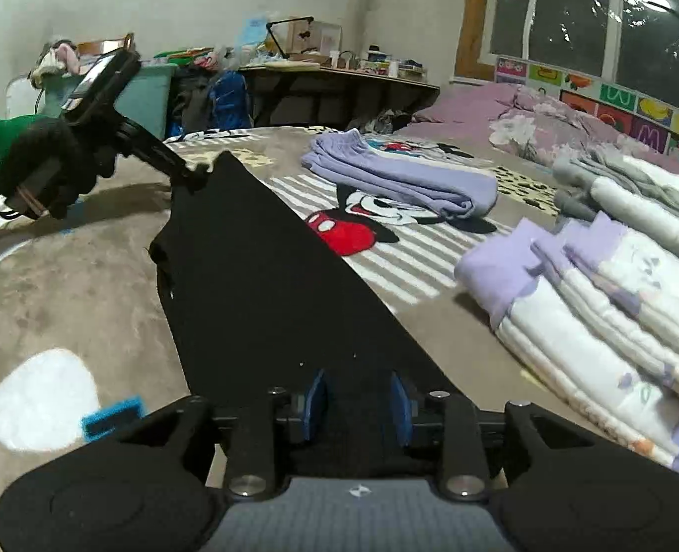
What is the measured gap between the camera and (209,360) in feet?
0.513

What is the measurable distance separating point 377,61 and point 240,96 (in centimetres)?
77.5

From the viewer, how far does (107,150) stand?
270 mm

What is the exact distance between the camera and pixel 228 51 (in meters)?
1.236

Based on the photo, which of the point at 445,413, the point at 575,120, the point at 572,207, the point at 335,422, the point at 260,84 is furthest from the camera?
the point at 260,84

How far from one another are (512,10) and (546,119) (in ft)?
2.295

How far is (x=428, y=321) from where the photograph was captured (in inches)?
8.65

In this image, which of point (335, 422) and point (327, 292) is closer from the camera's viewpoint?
point (335, 422)

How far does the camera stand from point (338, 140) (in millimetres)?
534

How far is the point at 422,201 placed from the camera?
16.20 inches

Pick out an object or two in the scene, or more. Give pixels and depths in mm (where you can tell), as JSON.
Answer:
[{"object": "black garment", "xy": [263, 278]}, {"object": "cluttered desk", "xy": [341, 80]}, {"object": "folded lilac garment", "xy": [400, 179], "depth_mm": 437}]

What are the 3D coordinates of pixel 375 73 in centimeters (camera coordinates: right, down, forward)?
(16.2, -97.0, 157.0)

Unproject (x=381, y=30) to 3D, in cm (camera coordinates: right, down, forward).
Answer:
(23.0, -145.9, 182.9)

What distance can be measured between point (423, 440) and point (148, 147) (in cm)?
33.5

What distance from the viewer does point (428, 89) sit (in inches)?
67.64

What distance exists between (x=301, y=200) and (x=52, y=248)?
0.258 meters

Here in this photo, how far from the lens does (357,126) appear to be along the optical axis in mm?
1758

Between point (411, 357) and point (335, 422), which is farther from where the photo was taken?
point (411, 357)
